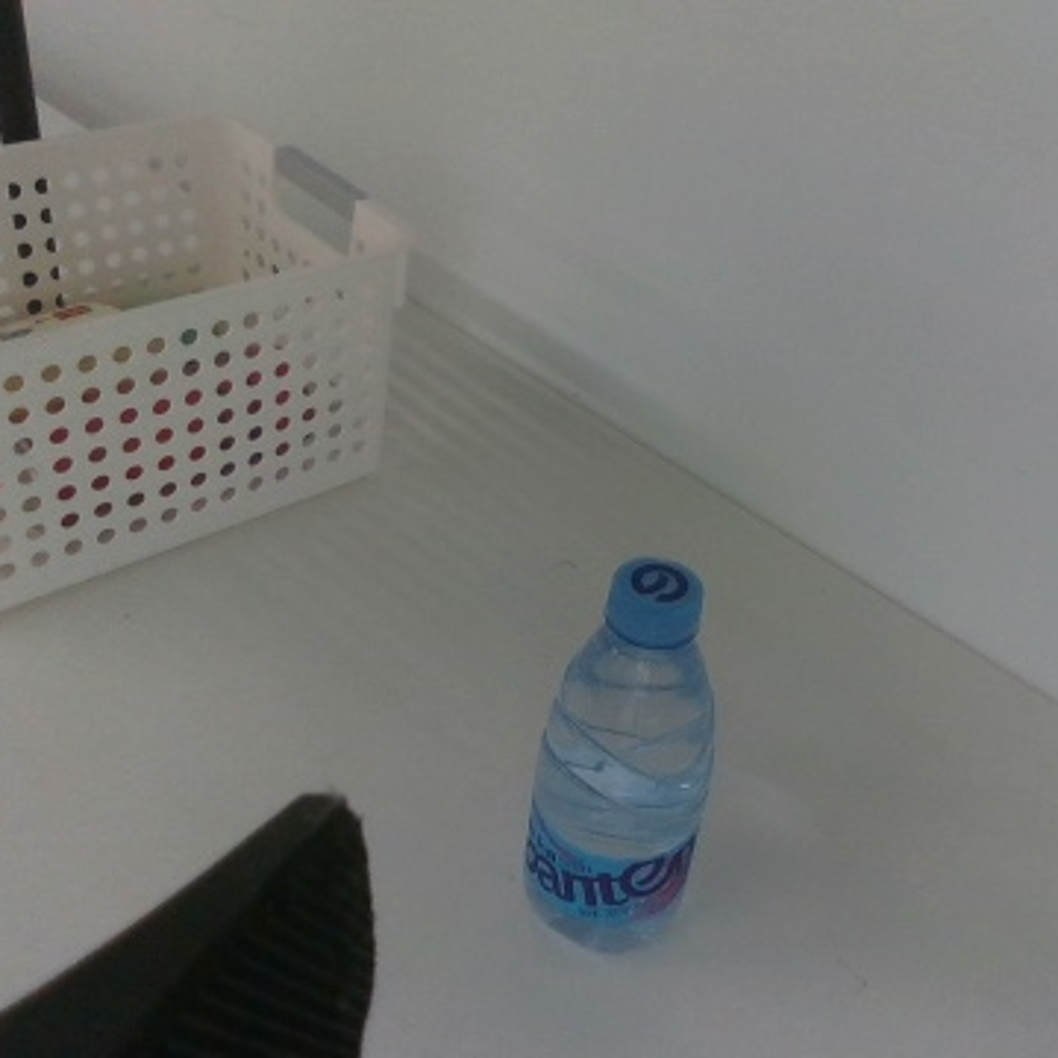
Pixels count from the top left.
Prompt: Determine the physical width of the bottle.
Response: 6.2 cm

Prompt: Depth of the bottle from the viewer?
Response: 45.1 cm

